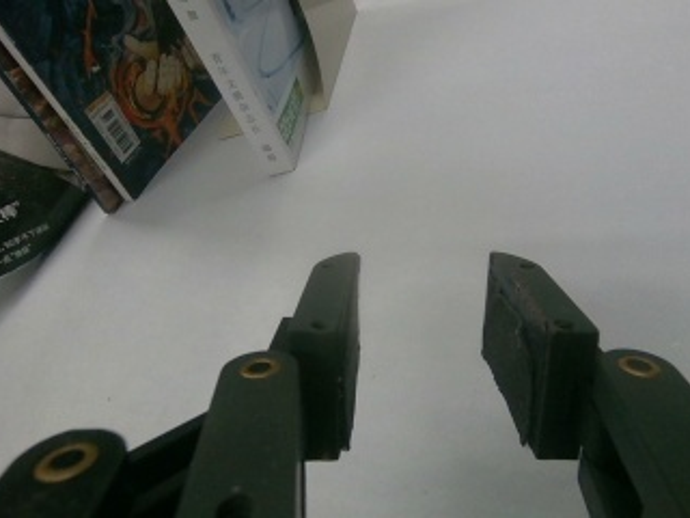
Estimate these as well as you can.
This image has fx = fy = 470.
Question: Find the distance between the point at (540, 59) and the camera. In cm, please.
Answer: 23.3

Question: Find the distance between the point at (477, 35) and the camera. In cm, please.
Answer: 27.2

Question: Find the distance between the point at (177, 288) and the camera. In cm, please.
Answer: 23.4

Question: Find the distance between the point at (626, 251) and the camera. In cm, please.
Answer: 14.9

